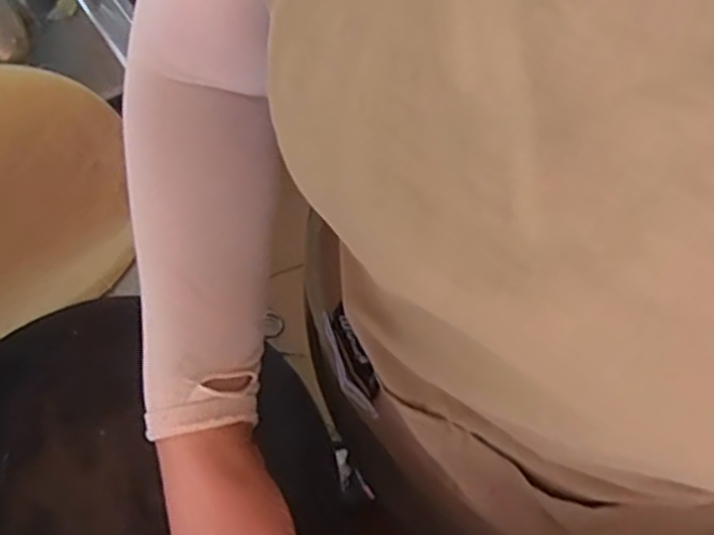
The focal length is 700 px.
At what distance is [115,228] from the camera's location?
551mm

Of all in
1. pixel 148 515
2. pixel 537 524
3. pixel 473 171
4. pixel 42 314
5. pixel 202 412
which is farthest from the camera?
pixel 42 314

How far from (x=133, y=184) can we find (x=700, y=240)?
28.4 centimetres

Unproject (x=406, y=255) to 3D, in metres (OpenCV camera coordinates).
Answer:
(0.016, -0.005, 0.238)

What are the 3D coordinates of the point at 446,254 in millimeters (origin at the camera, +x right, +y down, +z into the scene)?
(28, -5, 225)

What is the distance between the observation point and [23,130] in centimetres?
54.6

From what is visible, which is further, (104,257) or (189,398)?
(104,257)

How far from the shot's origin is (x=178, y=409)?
34.2 centimetres

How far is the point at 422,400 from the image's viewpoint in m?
0.357

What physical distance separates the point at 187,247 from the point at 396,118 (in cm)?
17.7

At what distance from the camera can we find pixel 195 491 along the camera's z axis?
33.8cm

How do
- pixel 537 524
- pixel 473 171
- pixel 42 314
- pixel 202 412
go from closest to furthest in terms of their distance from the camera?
pixel 473 171 → pixel 202 412 → pixel 537 524 → pixel 42 314

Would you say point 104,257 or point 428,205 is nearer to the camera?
point 428,205

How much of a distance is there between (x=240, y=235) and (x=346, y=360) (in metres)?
0.107

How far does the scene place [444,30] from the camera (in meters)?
0.196

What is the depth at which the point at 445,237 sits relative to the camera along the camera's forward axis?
222mm

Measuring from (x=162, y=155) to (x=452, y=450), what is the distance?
0.697 feet

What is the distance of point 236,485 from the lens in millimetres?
342

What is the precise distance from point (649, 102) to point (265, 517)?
260mm

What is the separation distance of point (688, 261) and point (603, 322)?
0.029 m

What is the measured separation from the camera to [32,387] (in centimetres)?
47.4

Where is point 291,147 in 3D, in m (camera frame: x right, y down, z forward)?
(-0.025, -0.046, 0.264)

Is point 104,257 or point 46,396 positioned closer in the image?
point 46,396
